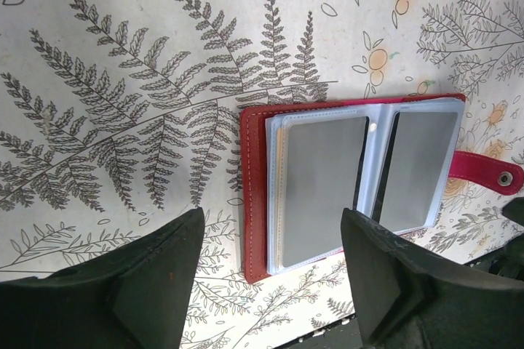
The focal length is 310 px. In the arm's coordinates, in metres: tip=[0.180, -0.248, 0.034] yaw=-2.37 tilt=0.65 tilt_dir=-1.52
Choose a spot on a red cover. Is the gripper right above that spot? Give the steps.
Red cover: at (255, 115)
Spot straight below the gripper: (259, 201)
Error right in the image ≈ -0.001 m
Error up in the image ≈ 0.045 m
Image right, in the arm's axes = (cos(yaw), sin(yaw)) = (cos(-2.37), sin(-2.37)) = (-0.717, -0.697)
Image up, in the arm's axes = (-sin(yaw), cos(yaw)) = (0.697, -0.717)
Move = error right · image right + error up · image up = -0.001 · (-0.717, -0.697) + 0.045 · (0.697, -0.717) = (0.032, -0.032) m
Goal = tip + move = (0.180, -0.248) + (0.032, -0.032) = (0.212, -0.280) m
Length of the move = √(0.032² + (-0.032)²) = 0.045 m
Lined up (within 0.02 m)? 0.045 ≥ 0.02, so no
